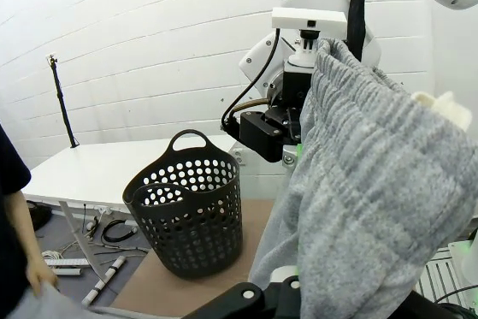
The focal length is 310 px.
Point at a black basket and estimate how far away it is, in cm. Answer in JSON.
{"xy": [183, 200], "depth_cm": 49.5}
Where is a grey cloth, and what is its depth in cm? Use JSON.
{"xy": [388, 181], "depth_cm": 7.9}
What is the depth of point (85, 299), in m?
1.491
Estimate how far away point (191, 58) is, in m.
1.727
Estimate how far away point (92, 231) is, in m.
2.060
